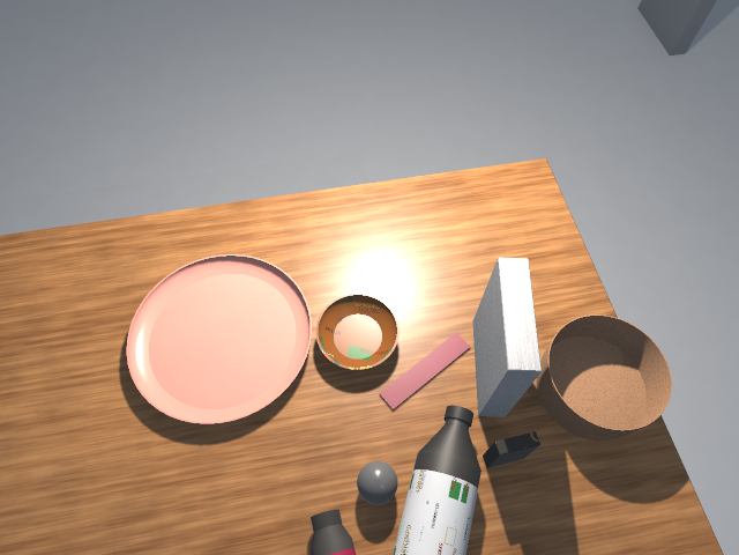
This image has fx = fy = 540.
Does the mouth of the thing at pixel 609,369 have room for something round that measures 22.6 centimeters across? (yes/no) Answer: No.
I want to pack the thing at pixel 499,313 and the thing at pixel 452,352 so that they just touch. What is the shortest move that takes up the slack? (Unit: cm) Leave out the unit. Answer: 0.5
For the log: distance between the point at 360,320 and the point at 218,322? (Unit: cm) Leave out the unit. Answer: 17.7
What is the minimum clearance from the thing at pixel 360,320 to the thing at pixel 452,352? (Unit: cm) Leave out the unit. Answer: 2.9
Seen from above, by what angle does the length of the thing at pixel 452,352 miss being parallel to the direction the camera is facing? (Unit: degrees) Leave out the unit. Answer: 51
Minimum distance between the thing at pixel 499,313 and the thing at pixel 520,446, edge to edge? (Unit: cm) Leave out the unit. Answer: 3.4
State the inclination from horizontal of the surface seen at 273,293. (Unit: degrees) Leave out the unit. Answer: 2
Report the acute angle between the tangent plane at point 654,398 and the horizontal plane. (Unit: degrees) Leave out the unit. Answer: 87
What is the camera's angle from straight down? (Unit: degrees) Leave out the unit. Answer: 30
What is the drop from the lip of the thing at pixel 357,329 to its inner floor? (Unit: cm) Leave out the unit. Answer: 1.9
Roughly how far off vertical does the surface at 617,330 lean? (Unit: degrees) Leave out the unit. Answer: 2
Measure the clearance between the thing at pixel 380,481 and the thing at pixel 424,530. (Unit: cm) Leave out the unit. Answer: 1.2
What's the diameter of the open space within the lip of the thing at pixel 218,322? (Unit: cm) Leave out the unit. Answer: 21.6
